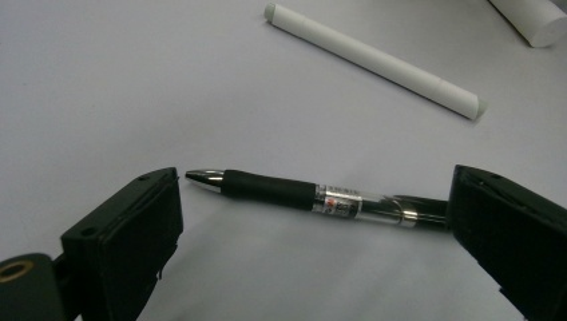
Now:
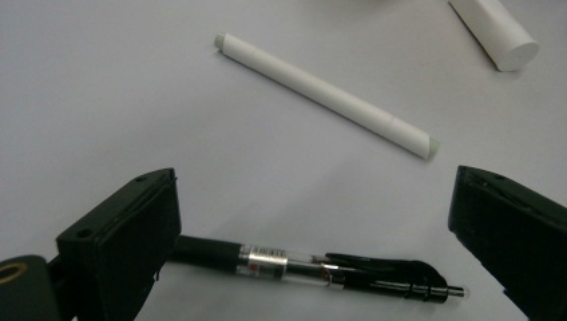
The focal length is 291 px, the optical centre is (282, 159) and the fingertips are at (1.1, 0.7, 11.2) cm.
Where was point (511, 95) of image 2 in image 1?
[544, 68]
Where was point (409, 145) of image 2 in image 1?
[458, 106]
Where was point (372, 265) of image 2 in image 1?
[441, 205]
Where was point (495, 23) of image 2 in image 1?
[524, 1]
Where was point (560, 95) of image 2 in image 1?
out of view
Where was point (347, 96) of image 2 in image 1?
[396, 61]
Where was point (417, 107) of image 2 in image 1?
[459, 76]
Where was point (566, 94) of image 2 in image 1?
out of view
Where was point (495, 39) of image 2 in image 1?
[526, 16]
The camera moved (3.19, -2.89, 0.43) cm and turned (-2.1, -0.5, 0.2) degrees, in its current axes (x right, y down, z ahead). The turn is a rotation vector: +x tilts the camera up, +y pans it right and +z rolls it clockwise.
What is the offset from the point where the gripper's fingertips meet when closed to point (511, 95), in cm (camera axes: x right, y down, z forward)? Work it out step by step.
Same point in image 1: (544, 68)
Lens distortion: small
With the camera's turn undone = (544, 68) rotated by (2.1, 0.5, -0.2) degrees = (552, 54)
Disparity in x = 552 - 511 = 41 px
Pixels from centre = 552 - 282 = 270 px
Depth = (focal length × move right - pixels from centre × move ahead) / disparity = (291 × 3.19 - 270 × 0.43) / 41 = (928.29 - 116.1) / 41 = 812.19 / 41 = 19.8 cm
Right of the camera ≈ 15.8 cm
Down from the camera ≈ -4.4 cm
From the fingertips = (right, down, depth) - fingertips = (15.8, -4.4, 19.8) - (1.1, 0.7, 11.2) = (14.7, -5.1, 8.6) cm
Would the fingertips close on that exact spot? no
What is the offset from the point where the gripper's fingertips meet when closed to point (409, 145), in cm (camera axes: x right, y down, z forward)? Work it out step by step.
Same point in image 1: (458, 106)
Lens distortion: small
With the camera's turn undone = (458, 106) rotated by (2.1, 0.5, -0.2) degrees = (463, 94)
Disparity in x = 463 - 409 = 54 px
Pixels from centre = 463 - 282 = 181 px
Depth = (focal length × move right - pixels from centre × move ahead) / disparity = (291 × 3.19 - 181 × 0.43) / 54 = (928.29 - 77.83) / 54 = 850.46 / 54 = 15.7 cm
Right of the camera = (x - centre x) × depth / focal length = (409 - 282) × 15.7 / 291 = 6.9 cm
Down from the camera = (y - centre y) × depth / focal length = (145 - 159) × 15.7 / 291 = -0.8 cm
From the fingertips = (right, down, depth) - fingertips = (6.9, -0.8, 15.7) - (1.1, 0.7, 11.2) = (5.8, -1.5, 4.5) cm
Would the fingertips close on that exact spot? no
